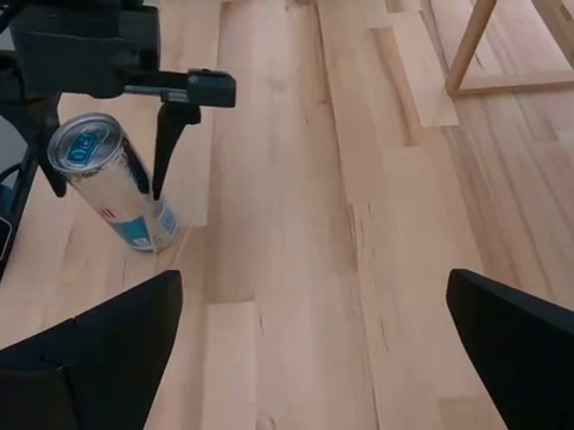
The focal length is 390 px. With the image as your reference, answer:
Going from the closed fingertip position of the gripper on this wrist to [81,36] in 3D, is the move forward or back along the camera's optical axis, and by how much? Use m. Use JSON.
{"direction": "forward", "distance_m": 0.107}

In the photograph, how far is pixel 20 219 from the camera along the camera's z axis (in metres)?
0.392

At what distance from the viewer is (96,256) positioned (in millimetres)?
367

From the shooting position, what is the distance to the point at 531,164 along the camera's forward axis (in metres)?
0.396

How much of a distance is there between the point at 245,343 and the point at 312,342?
0.182 ft

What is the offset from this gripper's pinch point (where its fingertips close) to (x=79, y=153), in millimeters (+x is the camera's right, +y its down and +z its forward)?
(-149, -61, 149)

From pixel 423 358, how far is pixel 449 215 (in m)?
0.138

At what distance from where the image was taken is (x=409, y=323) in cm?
32.3

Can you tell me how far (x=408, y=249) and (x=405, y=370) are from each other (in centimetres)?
10.7

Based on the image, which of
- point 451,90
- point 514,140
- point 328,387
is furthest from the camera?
point 451,90

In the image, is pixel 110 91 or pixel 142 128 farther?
pixel 142 128

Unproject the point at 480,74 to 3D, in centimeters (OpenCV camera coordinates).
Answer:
(23.0, -16.7, 46.2)

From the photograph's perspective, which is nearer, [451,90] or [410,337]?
[410,337]

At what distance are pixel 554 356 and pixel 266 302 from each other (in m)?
0.280

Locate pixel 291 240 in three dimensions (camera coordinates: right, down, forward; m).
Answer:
(0.004, 0.024, 0.366)

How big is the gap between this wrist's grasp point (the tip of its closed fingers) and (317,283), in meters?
0.239

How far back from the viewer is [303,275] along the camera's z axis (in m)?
0.348

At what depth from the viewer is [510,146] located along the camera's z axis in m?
0.409

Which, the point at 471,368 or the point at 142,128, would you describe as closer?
the point at 471,368

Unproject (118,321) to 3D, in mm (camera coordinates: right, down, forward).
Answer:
(-32, 20, 73)

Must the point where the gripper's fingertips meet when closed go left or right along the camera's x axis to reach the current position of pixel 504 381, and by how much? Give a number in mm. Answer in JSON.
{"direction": "right", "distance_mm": 38}

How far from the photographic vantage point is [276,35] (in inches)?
20.34

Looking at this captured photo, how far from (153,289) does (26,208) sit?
1.284ft

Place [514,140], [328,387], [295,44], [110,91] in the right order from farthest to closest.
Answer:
[295,44] > [514,140] > [328,387] > [110,91]

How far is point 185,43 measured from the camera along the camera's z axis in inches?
20.40

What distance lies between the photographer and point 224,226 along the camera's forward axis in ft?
1.235
